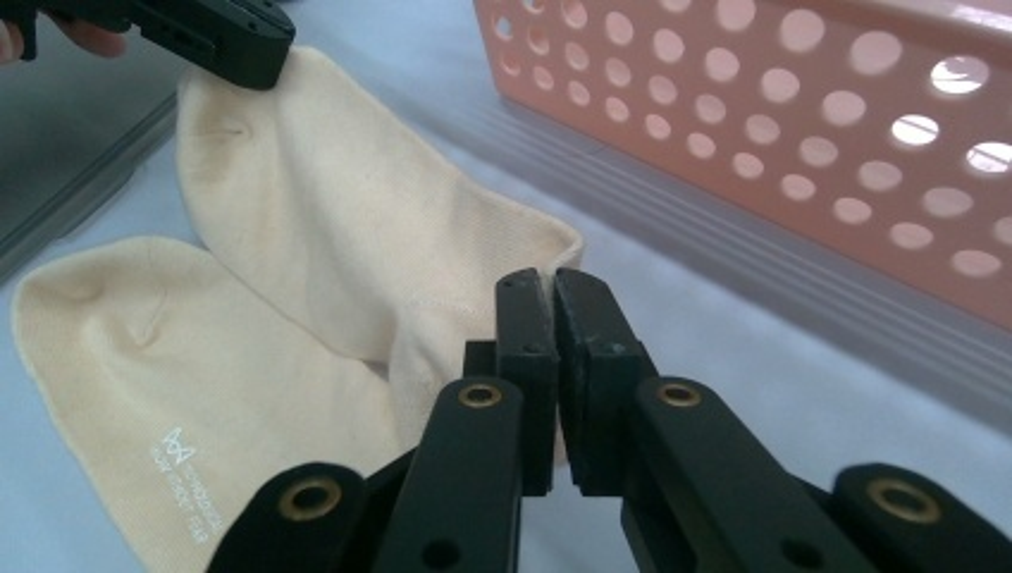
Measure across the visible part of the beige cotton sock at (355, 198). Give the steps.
Physical size ≈ 7.6 cm
Edges: (266, 300), (413, 134)
Size in pixels = √((413 − 266)² + (300 − 134)²) = 222 px
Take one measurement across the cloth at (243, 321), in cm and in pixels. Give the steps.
Physical size ≈ 14.8 cm
Edges: (95, 486), (414, 134)
Size in pixels = √((414 − 95)² + (486 − 134)²) = 475 px
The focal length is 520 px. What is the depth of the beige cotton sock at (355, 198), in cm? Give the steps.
Distance = focal length × physical size / size in pixels = 520 × 7.6 / 222 = 17.8 cm
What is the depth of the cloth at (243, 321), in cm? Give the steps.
Distance = focal length × physical size / size in pixels = 520 × 14.8 / 475 = 16.2 cm
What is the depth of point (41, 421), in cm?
17.5
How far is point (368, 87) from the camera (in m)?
0.227
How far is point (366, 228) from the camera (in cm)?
16.1
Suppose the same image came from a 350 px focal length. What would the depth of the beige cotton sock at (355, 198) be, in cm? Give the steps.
Distance = focal length × physical size / size in pixels = 350 × 7.6 / 222 = 12.0 cm
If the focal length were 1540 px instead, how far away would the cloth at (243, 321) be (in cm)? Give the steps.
Distance = focal length × physical size / size in pixels = 1540 × 14.8 / 475 = 48.0 cm
